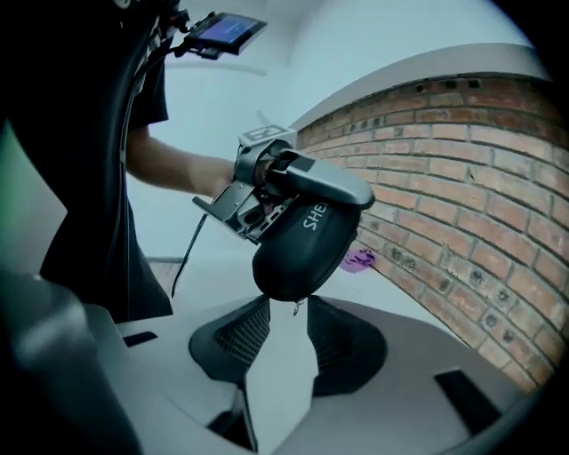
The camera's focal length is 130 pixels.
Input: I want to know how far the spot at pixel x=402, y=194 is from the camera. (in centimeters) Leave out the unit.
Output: 35.1
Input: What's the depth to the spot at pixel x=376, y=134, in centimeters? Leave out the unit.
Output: 41.0
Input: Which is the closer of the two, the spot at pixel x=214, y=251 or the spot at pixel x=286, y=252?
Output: spot at pixel x=286, y=252
